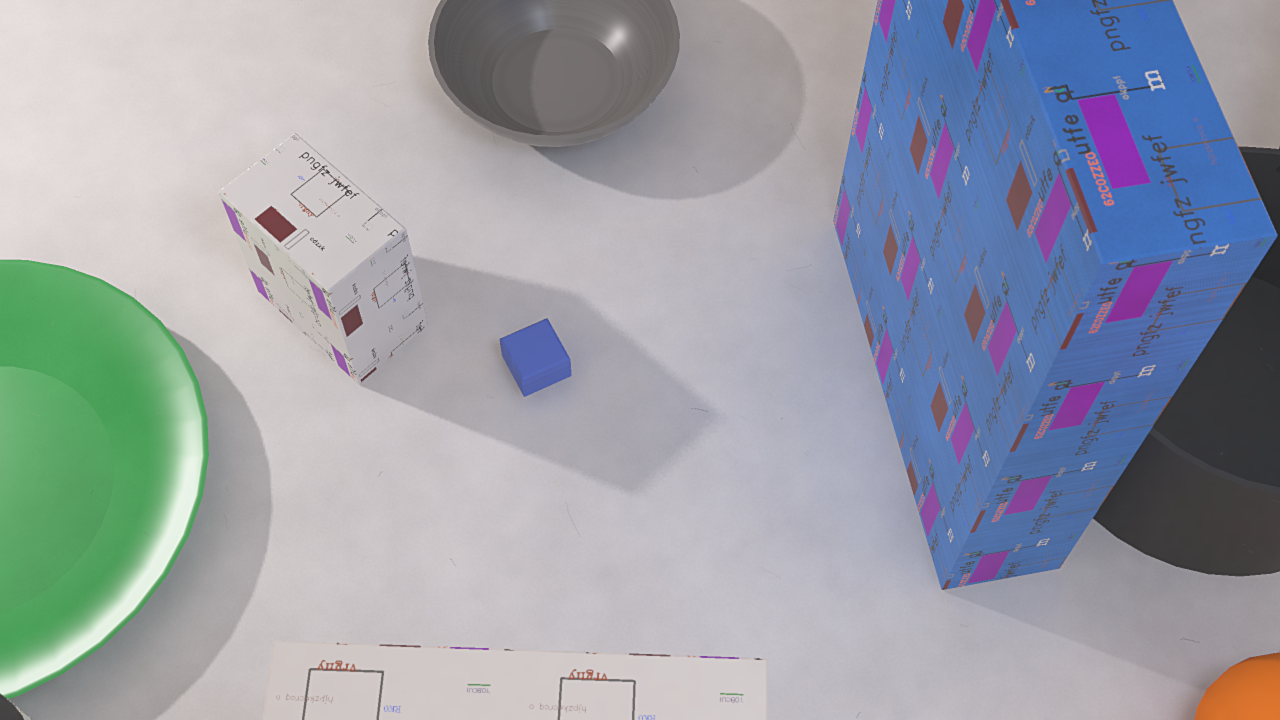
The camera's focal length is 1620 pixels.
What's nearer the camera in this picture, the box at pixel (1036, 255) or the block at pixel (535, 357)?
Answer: Pretty sure it's the box.
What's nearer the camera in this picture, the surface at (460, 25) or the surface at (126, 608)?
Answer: Pretty sure it's the surface at (126, 608).
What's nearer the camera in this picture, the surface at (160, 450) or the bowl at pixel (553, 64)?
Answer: Pretty sure it's the surface at (160, 450).
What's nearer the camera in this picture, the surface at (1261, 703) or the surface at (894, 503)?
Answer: Pretty sure it's the surface at (1261, 703).
